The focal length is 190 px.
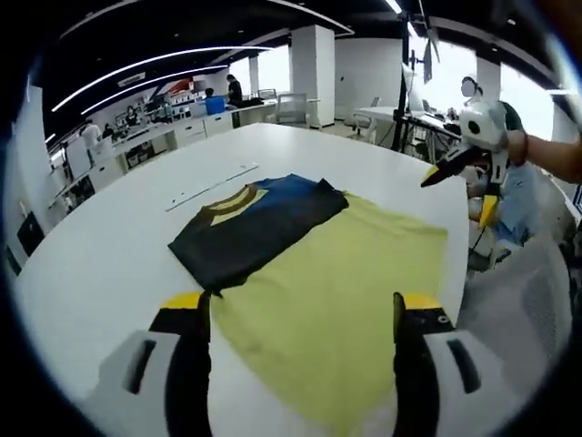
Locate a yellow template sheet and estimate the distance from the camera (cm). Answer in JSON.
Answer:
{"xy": [346, 300], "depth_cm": 21.5}

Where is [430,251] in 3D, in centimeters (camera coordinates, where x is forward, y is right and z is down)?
(26.5, 22.0, 6.1)

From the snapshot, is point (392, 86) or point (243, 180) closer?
point (243, 180)

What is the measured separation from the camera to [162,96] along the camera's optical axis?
3495 mm

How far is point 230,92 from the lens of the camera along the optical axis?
3888 mm

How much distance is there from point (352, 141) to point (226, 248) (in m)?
0.67

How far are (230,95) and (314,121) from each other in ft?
7.49

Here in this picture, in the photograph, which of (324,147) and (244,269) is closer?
(244,269)

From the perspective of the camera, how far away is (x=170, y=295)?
0.701 ft

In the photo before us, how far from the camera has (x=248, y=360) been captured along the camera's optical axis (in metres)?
0.16

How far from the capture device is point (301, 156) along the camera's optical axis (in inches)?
23.38

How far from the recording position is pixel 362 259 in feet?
0.87

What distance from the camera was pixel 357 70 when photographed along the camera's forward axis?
3.61 metres

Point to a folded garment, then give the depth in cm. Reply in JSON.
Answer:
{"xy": [259, 228], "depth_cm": 32.0}

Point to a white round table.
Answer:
(82, 273)

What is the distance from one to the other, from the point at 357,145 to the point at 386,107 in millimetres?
2467

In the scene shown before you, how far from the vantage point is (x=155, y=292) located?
213mm

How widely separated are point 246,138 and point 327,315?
81.4 cm

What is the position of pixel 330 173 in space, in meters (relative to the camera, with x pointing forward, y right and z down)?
(0.490, 0.081, -0.110)

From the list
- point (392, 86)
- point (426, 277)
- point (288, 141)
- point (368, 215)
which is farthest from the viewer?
point (392, 86)

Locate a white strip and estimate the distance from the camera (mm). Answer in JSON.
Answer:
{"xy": [211, 187], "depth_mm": 454}
